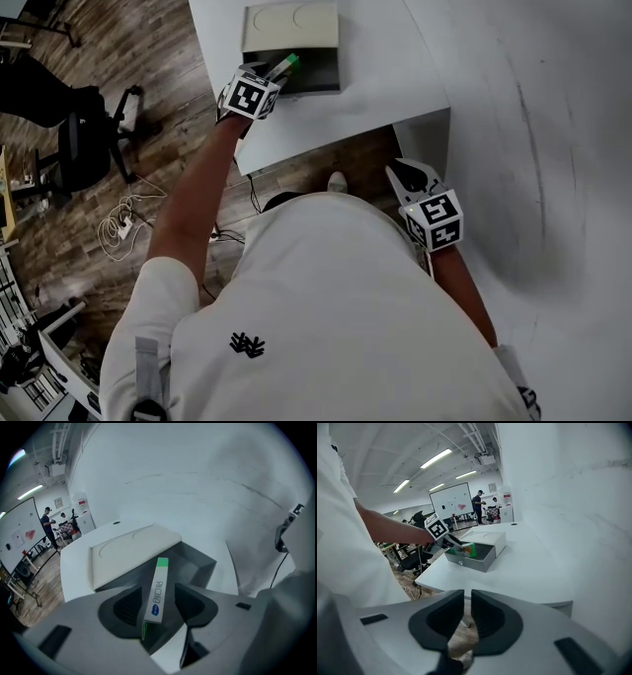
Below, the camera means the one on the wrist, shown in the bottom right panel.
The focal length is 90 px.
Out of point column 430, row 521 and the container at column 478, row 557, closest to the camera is point column 430, row 521.
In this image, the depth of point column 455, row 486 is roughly 83.9 inches.
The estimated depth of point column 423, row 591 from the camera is 46.8 inches.
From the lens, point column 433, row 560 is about 81.1 inches away.
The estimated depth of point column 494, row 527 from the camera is 34.6 inches.
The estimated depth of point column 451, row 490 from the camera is 85.4 inches.
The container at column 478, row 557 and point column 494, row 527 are 21.7 inches apart.
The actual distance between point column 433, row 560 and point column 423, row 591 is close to 38.9 inches.
